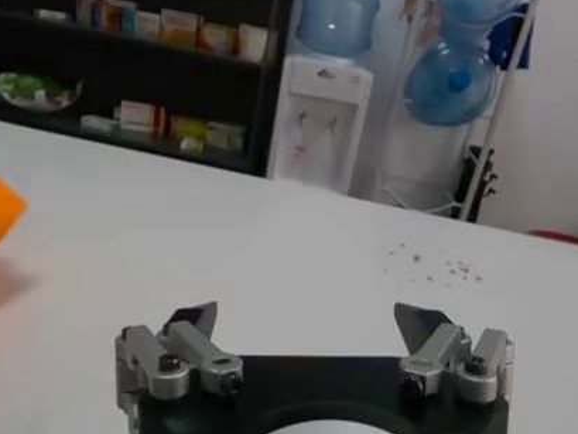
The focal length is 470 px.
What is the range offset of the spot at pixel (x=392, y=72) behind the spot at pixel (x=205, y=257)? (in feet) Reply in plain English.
Estimated 4 ft.
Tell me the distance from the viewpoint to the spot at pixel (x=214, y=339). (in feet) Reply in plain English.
I'd say 1 ft.
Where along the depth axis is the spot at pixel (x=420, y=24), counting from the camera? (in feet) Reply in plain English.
5 ft from the camera.
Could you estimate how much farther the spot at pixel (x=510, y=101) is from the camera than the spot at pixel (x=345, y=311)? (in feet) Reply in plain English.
The spot at pixel (x=510, y=101) sits 4 ft further back.
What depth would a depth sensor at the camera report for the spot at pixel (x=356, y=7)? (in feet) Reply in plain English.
I'd say 5 ft.
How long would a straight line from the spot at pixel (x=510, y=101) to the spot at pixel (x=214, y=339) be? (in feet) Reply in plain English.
6 ft or so.
